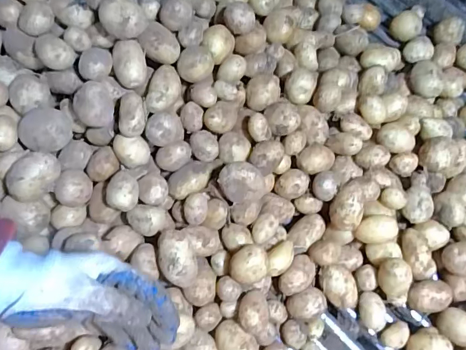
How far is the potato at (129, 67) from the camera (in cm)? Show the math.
Edge pixels: (129, 39), (129, 88)
True size ≈ 6.2 cm
Size in pixels = 88 - 39 = 49 px
Focal length ≈ 410 px
Distance = focal length × true size / size in pixels = 410 × 6.2 / 49 = 51.9 cm
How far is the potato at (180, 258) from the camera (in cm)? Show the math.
Edge pixels: (177, 230), (178, 286)
True size ≈ 6.6 cm
Size in pixels = √((178 - 177)² + (286 - 230)²) = 56 px
Distance = focal length × true size / size in pixels = 410 × 6.6 / 56 = 48.3 cm
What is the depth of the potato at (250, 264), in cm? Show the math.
Edge pixels: (248, 244), (248, 285)
True size ≈ 4.8 cm
Size in pixels = 285 - 244 = 41 px
Distance = focal length × true size / size in pixels = 410 × 4.8 / 41 = 48.0 cm
